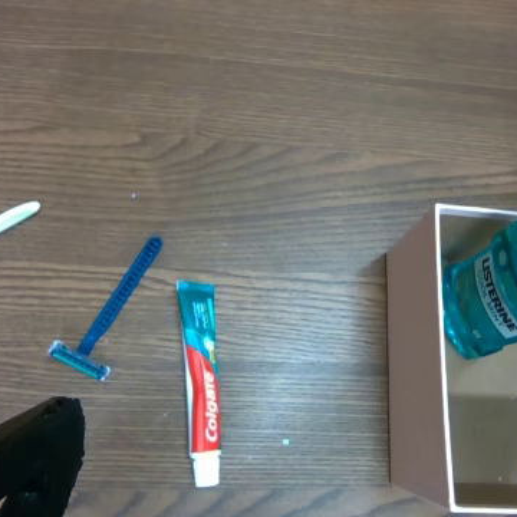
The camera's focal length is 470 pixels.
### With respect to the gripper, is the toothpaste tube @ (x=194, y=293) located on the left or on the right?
left

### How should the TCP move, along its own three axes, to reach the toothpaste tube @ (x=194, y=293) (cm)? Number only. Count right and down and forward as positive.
[-8.2, 10.7, 23.6]

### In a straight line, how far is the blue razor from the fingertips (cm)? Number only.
29.3

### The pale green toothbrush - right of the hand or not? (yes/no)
no

